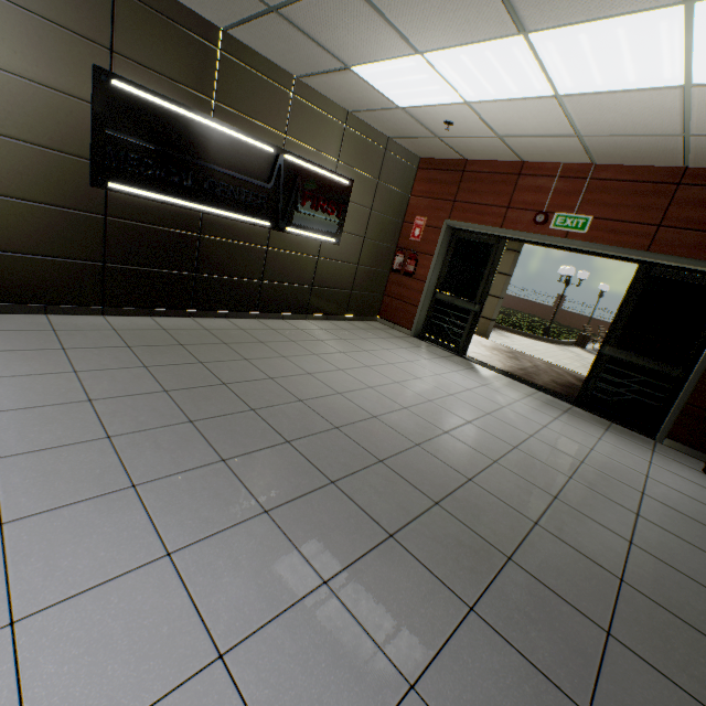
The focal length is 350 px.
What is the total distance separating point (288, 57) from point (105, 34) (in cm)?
182

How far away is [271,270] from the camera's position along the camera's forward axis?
17.8 ft

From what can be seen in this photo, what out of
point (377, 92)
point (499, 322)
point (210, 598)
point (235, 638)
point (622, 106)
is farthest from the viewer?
point (499, 322)

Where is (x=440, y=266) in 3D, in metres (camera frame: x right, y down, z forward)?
(1.70, -1.68, 6.86)

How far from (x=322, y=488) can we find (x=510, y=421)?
270 centimetres

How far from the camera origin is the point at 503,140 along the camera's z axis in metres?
4.95

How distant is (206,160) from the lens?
420 cm

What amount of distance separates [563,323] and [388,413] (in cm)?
2770

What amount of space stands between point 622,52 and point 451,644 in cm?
403

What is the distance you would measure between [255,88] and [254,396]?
12.6 feet

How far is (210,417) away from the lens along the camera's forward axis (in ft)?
8.70

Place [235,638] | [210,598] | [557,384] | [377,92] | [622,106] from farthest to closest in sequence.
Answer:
[557,384], [377,92], [622,106], [210,598], [235,638]

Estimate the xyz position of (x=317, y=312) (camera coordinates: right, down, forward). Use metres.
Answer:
(-0.65, -0.73, 6.42)

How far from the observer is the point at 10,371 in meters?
2.59

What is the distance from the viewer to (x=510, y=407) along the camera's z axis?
4.51m

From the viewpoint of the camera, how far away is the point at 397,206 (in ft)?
22.5

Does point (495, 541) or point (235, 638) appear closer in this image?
point (235, 638)

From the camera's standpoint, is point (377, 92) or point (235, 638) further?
point (377, 92)

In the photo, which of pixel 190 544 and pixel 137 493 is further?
pixel 137 493

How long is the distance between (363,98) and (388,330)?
3.87 meters

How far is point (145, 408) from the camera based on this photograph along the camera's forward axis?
256 centimetres

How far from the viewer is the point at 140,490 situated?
1856 millimetres

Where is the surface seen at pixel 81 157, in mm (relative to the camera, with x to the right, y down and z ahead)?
(-2669, -1922, 3465)
